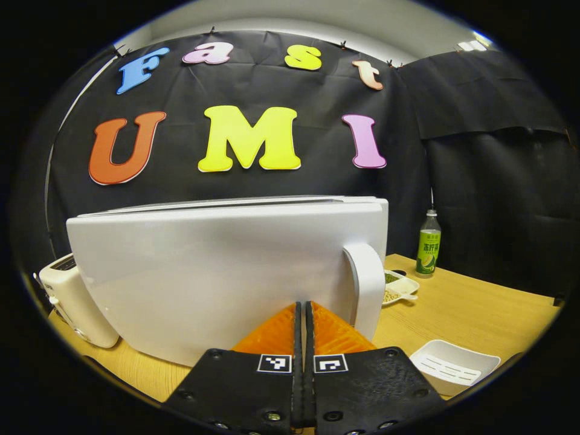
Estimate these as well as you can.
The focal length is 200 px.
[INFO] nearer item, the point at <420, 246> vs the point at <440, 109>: The point at <420, 246>.
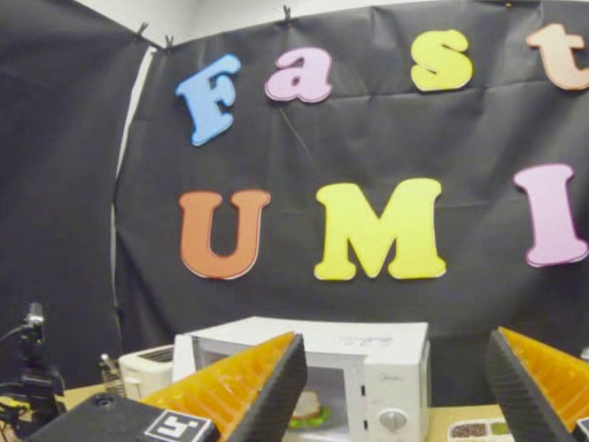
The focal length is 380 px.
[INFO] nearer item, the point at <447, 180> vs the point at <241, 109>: The point at <447, 180>.
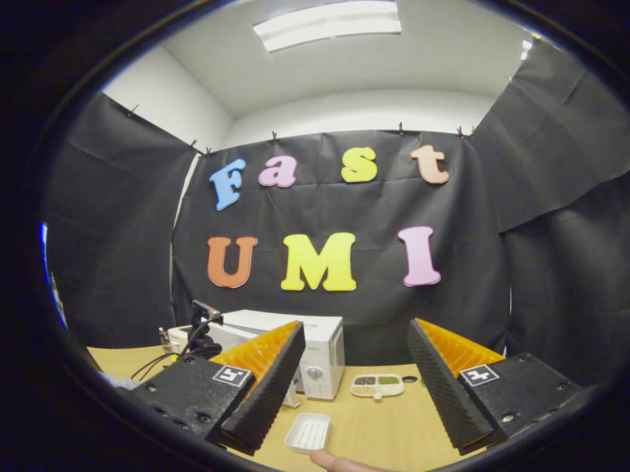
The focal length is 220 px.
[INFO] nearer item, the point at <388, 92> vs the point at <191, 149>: The point at <191, 149>.
